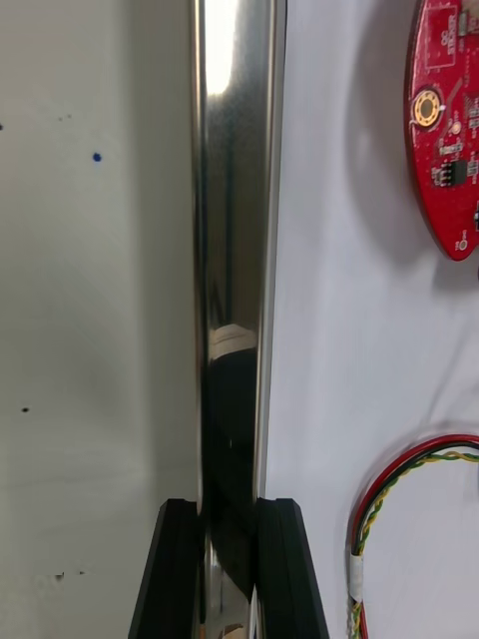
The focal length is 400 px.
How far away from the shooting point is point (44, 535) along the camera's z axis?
112 mm

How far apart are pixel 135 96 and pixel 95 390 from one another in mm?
68

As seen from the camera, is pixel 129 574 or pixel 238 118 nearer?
pixel 238 118

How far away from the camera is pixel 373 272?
4.14 inches

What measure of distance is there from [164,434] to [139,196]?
6.3 centimetres

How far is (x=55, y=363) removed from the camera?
0.10m

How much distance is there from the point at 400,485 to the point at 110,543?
0.323ft

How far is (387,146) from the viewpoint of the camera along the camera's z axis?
0.309 feet

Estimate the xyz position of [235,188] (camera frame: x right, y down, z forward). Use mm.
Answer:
(1, -21, 64)

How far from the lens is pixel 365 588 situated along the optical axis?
0.504 feet

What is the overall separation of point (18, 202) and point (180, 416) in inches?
2.56

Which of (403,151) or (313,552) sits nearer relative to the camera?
(403,151)

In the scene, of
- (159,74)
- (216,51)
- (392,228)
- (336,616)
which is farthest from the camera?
(336,616)

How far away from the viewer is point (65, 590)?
0.396 feet

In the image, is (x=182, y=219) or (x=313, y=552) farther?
(x=313, y=552)

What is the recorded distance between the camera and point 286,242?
0.10 m

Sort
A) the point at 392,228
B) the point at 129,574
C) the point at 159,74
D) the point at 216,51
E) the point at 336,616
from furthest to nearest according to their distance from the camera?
1. the point at 336,616
2. the point at 129,574
3. the point at 392,228
4. the point at 159,74
5. the point at 216,51

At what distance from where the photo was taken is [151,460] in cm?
11.1

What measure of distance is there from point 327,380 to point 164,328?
5.0cm

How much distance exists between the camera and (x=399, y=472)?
5.30 inches

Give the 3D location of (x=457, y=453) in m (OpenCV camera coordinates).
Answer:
(0.080, 0.047, 0.137)

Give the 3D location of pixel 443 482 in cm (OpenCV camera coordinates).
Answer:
(7.7, 6.0, 14.2)

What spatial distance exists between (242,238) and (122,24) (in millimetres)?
49
